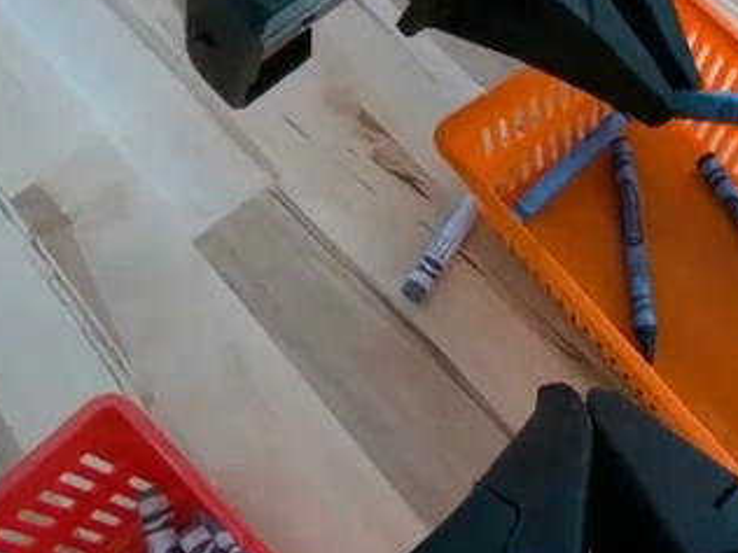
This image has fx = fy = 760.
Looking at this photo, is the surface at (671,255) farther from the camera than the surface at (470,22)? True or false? true
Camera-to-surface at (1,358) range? Its depth is about 30.7 centimetres.
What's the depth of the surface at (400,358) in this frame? Depth: 28.1 centimetres.
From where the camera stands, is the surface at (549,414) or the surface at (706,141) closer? The surface at (549,414), by the look of it.
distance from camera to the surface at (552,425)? The depth is 8.7 centimetres.
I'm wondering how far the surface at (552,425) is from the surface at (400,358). It's about 19.5 centimetres.
